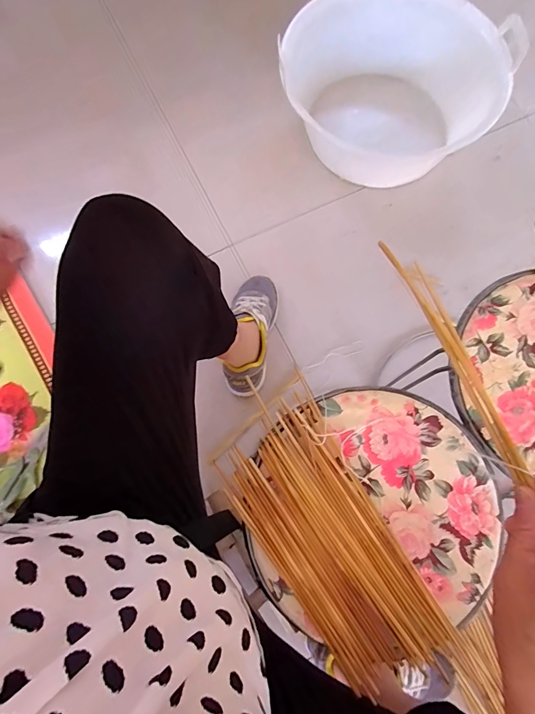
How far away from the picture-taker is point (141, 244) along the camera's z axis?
1.188ft

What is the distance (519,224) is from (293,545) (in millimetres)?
867

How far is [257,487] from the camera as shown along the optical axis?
0.405m

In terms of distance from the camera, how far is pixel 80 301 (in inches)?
14.30

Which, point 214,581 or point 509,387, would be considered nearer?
point 214,581

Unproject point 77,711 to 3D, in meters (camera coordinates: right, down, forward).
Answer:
(-0.094, 0.175, 0.173)

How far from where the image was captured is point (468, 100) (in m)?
0.798

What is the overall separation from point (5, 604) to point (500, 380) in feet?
1.629

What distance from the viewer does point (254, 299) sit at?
750 mm

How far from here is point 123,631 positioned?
0.224 metres

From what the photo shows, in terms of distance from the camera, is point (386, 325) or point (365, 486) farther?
point (386, 325)

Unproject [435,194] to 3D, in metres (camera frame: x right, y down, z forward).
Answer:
(0.392, -0.374, 0.880)

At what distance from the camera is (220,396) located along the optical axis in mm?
739

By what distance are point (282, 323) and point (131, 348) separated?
43.5 cm

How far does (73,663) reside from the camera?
187mm

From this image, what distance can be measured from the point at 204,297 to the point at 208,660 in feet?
1.074

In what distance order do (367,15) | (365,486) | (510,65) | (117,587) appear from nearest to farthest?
(117,587), (365,486), (510,65), (367,15)

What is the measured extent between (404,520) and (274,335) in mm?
483

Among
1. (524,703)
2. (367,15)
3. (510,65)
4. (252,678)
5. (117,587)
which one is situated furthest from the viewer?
(367,15)

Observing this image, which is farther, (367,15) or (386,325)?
(367,15)

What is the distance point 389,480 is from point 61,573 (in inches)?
12.56

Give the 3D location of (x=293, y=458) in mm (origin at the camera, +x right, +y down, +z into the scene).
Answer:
(30, 117, 412)

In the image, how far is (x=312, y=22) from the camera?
0.885 metres
